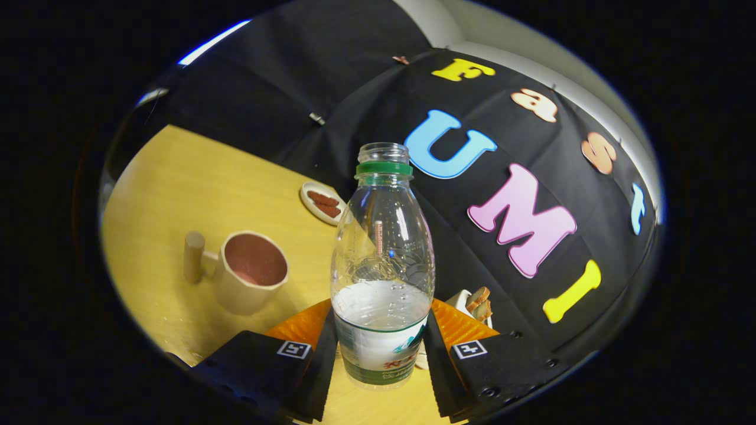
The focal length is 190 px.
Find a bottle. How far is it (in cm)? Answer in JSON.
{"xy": [381, 261], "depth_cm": 9.3}
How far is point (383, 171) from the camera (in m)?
0.100
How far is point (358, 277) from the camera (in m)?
0.095
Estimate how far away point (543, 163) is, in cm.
50.4
